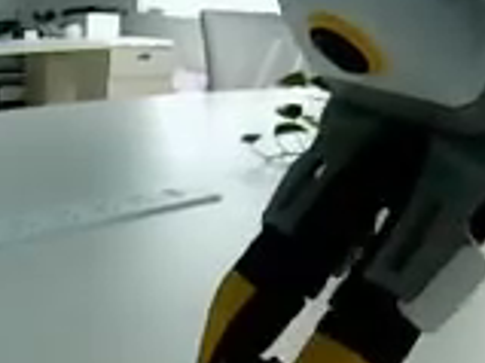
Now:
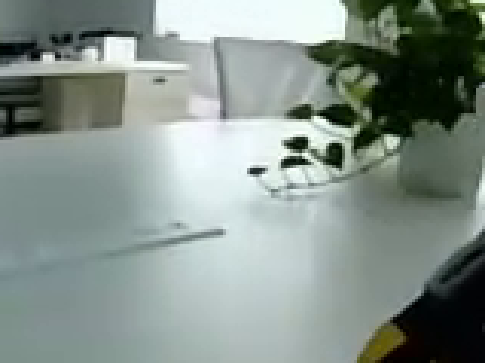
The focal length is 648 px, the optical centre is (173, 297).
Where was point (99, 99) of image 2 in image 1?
[83, 75]
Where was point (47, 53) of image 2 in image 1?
[30, 31]
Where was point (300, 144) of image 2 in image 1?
[293, 112]
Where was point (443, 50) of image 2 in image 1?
hidden
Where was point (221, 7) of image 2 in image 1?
out of view
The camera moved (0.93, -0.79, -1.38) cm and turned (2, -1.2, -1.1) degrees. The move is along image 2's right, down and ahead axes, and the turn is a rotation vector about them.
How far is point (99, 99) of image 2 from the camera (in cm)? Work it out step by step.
Match in image 1: (83, 75)
Lens distortion: too large to triangulate
Depth by eye ≈ 343.1 cm
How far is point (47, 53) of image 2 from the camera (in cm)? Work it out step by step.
Match in image 1: (30, 31)
Lens distortion: too large to triangulate
Depth by eye ≈ 369.6 cm
